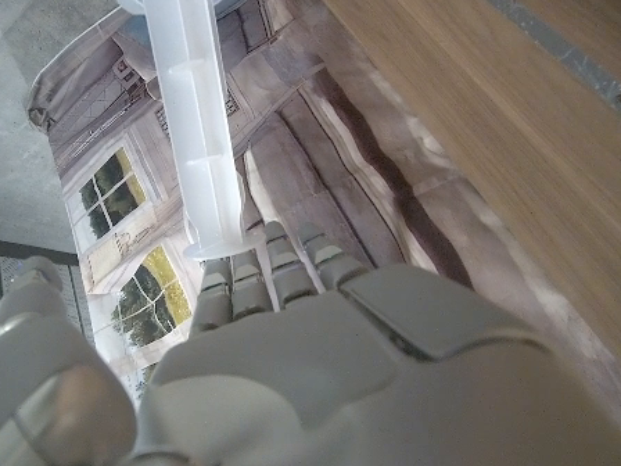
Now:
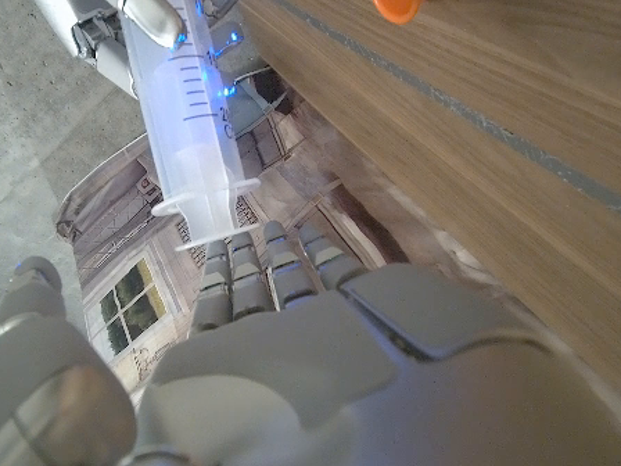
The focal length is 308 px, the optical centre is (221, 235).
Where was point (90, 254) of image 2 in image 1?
[67, 144]
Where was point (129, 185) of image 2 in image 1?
[104, 68]
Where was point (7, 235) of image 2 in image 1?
out of view
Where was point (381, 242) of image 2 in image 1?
[355, 127]
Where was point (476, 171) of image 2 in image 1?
[451, 37]
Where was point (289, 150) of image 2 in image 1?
[276, 32]
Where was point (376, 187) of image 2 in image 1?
[358, 72]
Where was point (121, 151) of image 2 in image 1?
[94, 27]
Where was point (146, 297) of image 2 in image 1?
[125, 185]
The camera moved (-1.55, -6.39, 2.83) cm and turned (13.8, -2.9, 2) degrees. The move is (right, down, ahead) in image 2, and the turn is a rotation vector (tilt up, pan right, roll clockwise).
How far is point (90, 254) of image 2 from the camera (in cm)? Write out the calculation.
Same point in image 1: (67, 144)
Lens distortion: small, but non-square pixels can throw off triangulation
Depth by eye ≈ 102.9 cm
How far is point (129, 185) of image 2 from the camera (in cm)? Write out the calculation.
Same point in image 1: (104, 68)
Lens distortion: small, but non-square pixels can throw off triangulation
Depth by eye ≈ 101.1 cm
